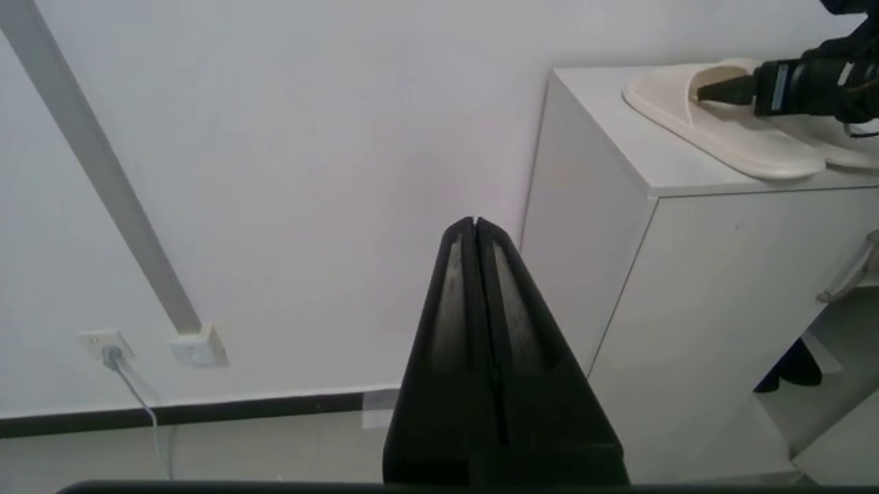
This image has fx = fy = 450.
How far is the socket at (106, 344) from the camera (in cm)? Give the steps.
True size ≈ 6.0 cm
Edges: (82, 346), (126, 343)
Size in the image = √((126 - 82)² + (346 - 343)²) = 44 px
Depth = focal length × true size / size in the image = 450 × 6.0 / 44 = 61.4 cm
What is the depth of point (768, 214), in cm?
31.8
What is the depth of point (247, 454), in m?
0.76
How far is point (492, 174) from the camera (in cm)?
54.5
